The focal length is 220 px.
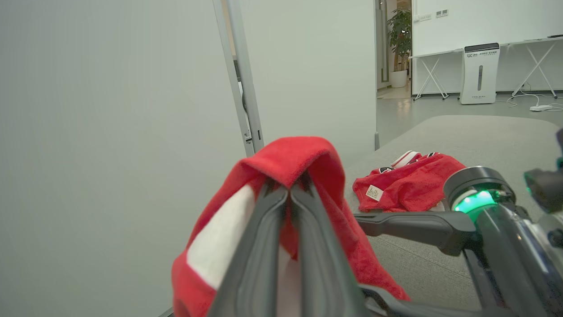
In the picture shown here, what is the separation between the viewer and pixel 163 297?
2.055ft

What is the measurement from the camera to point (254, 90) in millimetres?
740

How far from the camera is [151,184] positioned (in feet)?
1.848

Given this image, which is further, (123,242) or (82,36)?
(123,242)

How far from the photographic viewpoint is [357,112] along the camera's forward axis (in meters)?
1.220

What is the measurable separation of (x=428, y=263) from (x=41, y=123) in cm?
76.4

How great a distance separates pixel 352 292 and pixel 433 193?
45.4 centimetres

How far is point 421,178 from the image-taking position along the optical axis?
43.1 cm

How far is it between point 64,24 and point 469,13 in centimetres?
406.8

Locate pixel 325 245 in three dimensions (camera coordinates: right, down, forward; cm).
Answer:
(1.3, 2.5, 6.3)

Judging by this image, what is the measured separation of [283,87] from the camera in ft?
2.703

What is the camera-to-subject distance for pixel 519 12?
2.396 m

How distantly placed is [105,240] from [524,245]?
0.689 meters

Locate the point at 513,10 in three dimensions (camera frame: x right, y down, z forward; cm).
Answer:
(283.1, -180.2, 243.0)

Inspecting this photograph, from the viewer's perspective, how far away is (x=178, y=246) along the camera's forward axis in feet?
2.083

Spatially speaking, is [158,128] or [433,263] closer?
[433,263]

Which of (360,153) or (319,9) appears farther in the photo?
(360,153)

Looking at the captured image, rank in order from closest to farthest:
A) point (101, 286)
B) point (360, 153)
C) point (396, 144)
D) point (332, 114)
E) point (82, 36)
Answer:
1. point (82, 36)
2. point (101, 286)
3. point (396, 144)
4. point (332, 114)
5. point (360, 153)

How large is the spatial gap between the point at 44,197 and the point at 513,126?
1.384 metres

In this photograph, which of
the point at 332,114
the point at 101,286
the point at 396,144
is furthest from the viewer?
the point at 332,114

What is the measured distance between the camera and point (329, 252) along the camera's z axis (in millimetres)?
61

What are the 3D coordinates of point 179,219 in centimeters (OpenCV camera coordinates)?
(-28.8, 17.2, 62.6)

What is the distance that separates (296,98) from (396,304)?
32.86 inches
